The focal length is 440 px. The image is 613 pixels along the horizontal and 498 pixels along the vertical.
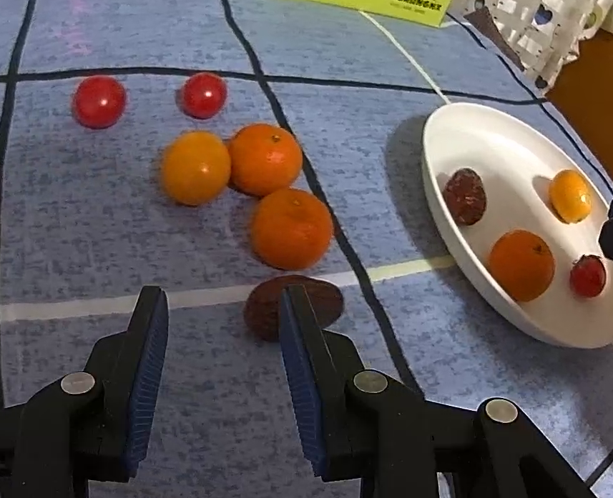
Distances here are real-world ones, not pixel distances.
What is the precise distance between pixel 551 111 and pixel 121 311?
1.534 feet

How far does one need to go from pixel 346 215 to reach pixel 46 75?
0.194m

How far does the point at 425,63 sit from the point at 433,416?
14.84 inches

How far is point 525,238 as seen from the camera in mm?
220

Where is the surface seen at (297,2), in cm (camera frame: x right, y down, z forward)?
(-0.1, -23.8, 38.3)

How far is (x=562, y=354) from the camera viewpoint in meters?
0.226

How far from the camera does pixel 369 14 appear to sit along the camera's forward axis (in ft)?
1.390

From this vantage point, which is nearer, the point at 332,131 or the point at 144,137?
the point at 144,137

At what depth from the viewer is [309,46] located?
1.079 feet

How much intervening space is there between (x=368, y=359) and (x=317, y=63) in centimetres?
22.8

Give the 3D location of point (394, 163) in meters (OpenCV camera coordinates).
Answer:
(0.056, -0.052, 0.271)

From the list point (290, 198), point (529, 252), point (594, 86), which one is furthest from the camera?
point (594, 86)

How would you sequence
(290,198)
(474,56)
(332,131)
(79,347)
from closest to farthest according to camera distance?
(79,347) → (290,198) → (332,131) → (474,56)

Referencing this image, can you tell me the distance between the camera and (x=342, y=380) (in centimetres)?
8.6

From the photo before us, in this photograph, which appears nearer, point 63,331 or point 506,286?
point 63,331

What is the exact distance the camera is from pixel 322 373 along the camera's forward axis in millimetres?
88

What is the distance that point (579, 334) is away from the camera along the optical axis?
0.747 feet

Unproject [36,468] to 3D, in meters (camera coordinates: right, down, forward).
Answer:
(-0.039, 0.037, 0.054)

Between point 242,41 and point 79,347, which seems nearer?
point 79,347

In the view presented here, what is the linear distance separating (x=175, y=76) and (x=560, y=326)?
28.2 cm

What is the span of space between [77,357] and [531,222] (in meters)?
0.283

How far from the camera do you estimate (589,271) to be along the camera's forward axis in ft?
0.810

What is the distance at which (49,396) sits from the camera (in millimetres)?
71
